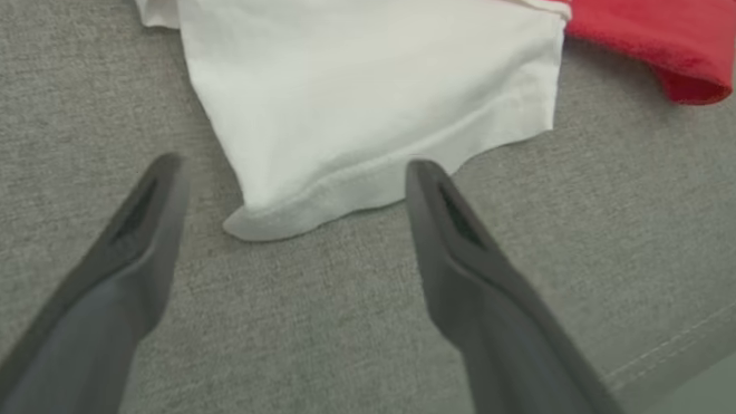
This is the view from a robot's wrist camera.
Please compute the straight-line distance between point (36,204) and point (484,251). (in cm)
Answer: Close to 10.8 cm.
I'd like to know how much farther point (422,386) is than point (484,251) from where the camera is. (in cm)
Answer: 8.2 cm behind.
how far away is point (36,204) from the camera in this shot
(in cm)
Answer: The depth is 12.6 cm.
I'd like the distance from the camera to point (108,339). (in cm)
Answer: Its depth is about 7.1 cm.
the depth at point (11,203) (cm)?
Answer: It's about 12.4 cm away.
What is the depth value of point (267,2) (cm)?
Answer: Roughly 14.9 cm.
